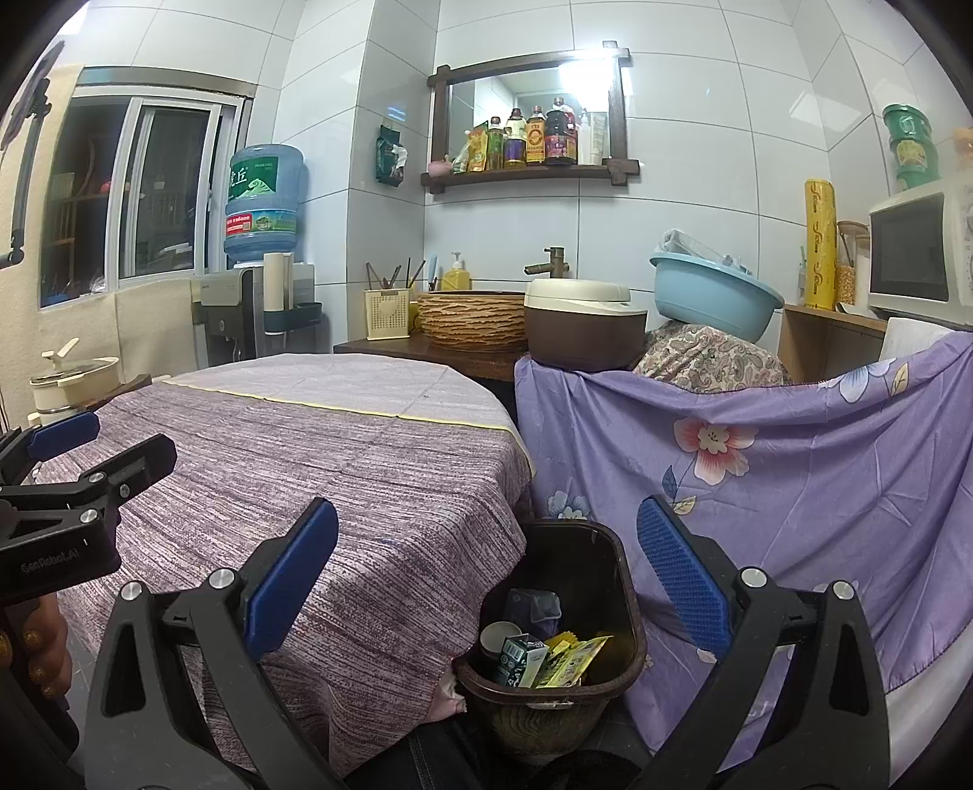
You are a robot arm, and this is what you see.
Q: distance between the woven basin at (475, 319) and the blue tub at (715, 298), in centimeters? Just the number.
54.2

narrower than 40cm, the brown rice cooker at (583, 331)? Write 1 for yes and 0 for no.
1

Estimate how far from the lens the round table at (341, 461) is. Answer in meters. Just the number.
0.375

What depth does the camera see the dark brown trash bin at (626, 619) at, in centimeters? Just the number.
36.3

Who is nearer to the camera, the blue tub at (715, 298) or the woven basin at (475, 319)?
blue tub

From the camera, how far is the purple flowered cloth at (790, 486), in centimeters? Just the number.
39.4

